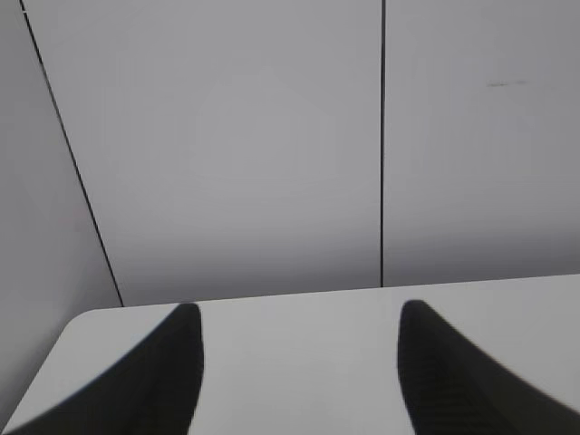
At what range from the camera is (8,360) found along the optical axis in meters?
0.492

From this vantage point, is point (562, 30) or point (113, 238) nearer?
point (562, 30)

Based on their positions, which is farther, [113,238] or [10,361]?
[113,238]

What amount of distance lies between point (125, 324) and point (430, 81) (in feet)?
1.540

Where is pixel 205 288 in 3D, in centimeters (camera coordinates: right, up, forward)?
(-13.1, -13.2, 68.7)

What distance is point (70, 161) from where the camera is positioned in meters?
0.594

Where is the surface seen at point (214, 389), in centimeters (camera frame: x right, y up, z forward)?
(-7.6, -18.8, 45.3)

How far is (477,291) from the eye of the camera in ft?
1.770

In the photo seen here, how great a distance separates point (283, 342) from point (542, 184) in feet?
1.278

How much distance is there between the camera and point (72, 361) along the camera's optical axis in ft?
1.660

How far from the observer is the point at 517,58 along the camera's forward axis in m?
0.511

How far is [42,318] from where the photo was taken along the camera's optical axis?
544 millimetres

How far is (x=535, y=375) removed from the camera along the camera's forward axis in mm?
431

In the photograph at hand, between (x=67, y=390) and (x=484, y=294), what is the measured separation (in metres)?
0.475

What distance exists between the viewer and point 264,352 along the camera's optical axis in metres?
0.487

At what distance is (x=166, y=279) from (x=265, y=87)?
13.19 inches

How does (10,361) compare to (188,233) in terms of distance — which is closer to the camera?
(10,361)

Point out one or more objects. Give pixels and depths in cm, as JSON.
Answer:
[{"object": "grey panelled wall", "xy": [227, 154], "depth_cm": 58.0}]
